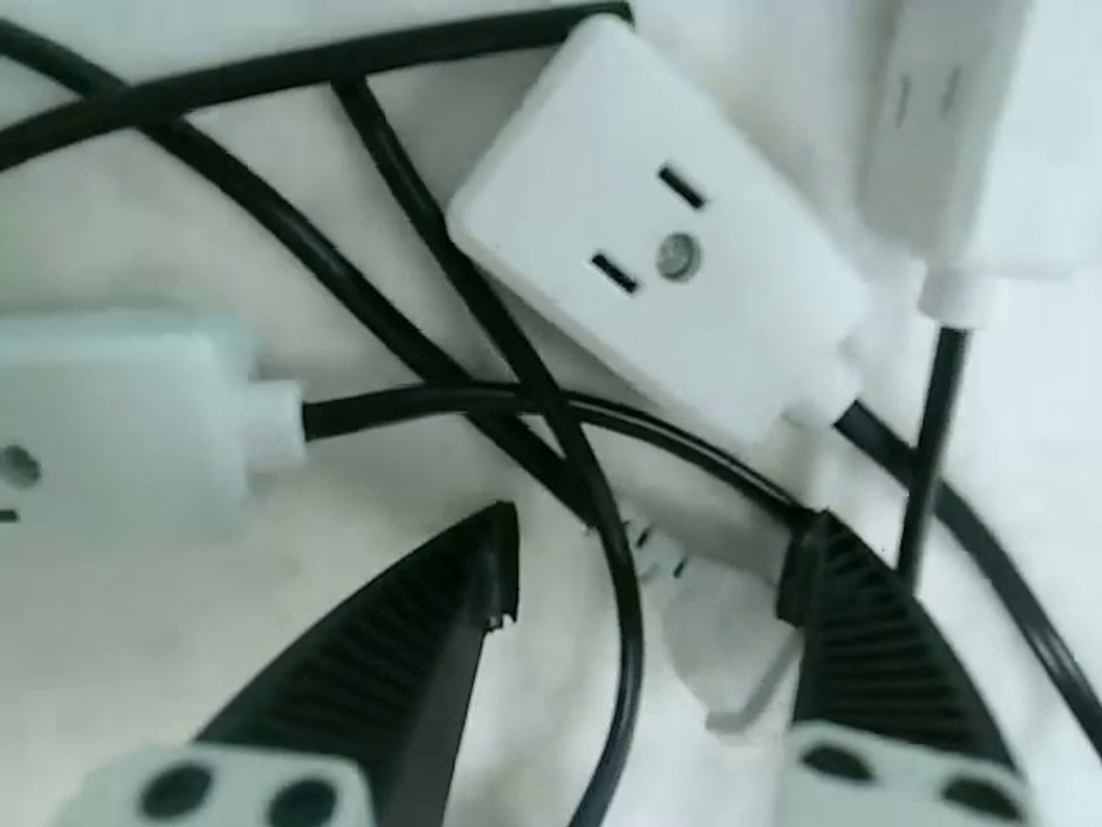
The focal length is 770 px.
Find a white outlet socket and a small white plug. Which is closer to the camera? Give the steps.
White outlet socket: at (663, 250), depth ≈ 9.2 cm
Small white plug: at (720, 634), depth ≈ 12.4 cm
Comparison: 9.2 < 12.4
Closer: white outlet socket
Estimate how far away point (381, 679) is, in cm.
8.9
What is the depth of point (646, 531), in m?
0.12
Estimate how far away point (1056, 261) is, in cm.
8.8
